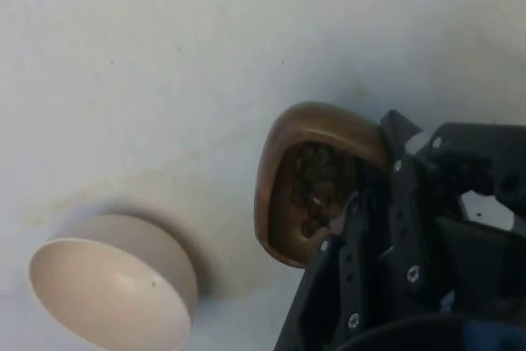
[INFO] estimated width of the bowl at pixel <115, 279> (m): 0.11
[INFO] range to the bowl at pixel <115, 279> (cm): 47
